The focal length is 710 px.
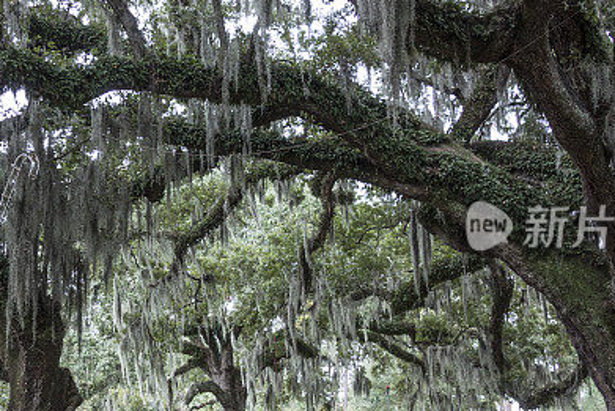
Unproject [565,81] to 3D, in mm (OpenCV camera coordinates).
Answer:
(2679, -1312, 8210)

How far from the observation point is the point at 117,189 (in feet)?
30.0

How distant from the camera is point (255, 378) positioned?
19770mm

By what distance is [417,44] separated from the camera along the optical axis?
22.8ft

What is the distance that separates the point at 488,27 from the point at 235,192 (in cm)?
465

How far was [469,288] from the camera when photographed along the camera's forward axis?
46.7 ft

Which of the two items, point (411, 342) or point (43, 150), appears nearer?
point (43, 150)

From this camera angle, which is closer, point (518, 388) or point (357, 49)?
point (357, 49)

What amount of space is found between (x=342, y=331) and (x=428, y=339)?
3.03 m

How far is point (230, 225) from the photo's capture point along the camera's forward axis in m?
13.8

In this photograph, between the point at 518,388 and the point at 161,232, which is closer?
the point at 161,232

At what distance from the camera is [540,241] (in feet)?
29.1

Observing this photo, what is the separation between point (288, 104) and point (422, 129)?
2.09m

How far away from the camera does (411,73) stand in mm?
8177

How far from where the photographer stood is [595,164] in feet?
24.7

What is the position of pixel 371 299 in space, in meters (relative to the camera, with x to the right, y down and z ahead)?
(1.37, 2.10, 16.22)

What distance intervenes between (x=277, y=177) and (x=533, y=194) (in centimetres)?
340

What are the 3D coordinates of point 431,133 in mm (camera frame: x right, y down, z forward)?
(1508, -900, 9371)

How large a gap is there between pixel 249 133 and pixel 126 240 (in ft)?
7.75

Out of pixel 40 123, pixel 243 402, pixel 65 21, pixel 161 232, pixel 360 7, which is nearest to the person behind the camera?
pixel 360 7

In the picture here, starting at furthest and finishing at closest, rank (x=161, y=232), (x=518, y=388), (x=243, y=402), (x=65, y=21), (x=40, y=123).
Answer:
1. (x=243, y=402)
2. (x=518, y=388)
3. (x=161, y=232)
4. (x=65, y=21)
5. (x=40, y=123)

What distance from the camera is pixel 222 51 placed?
305 inches

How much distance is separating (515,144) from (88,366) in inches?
618
